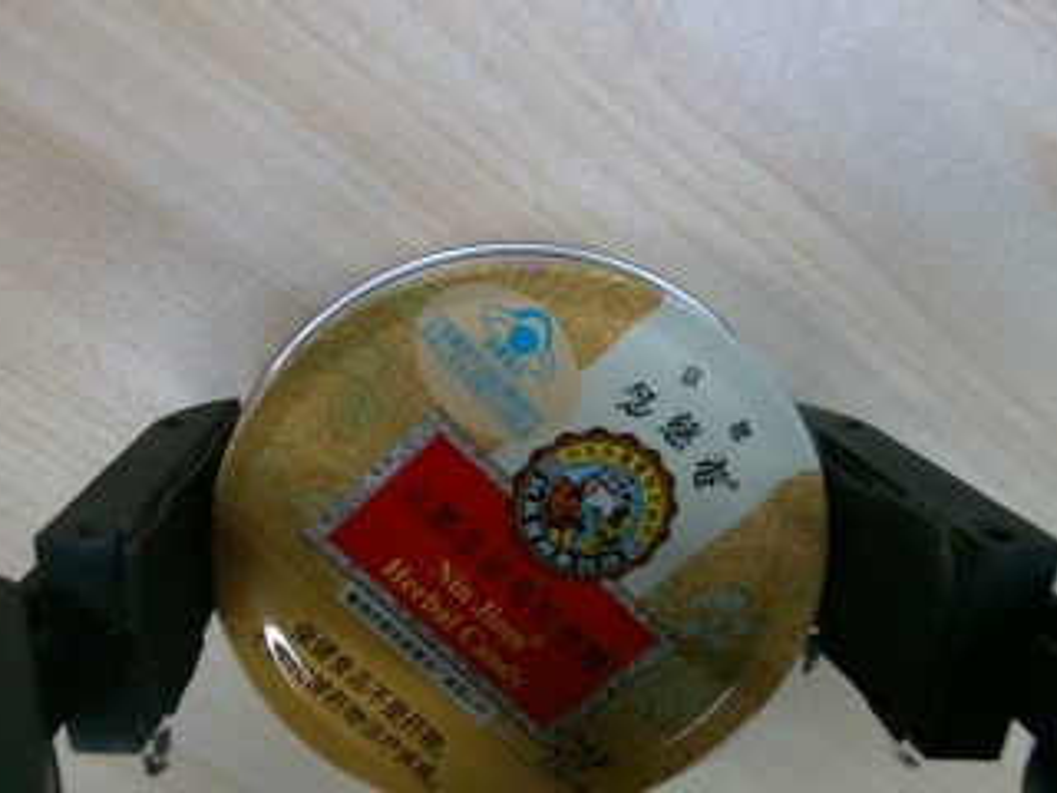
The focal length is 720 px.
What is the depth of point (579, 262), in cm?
6.5
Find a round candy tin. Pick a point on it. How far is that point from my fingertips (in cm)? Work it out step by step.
Where the fingertips would meet: pixel (491, 437), depth: about 11.2 cm
Round candy tin: pixel (520, 517), depth: about 6.8 cm
Ahead = object depth - fingertip depth = 6.8 - 11.2 = -4.4 cm
Right of the fingertips: about -0.1 cm
Down from the fingertips: about 0.5 cm
Straight-line distance = sqrt(ahead^2 + right^2 + down^2) = sqrt((-4.4)^2 + (-0.1)^2 + 0.5^2) = 4.4 cm
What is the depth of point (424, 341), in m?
0.065
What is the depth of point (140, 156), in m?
0.094
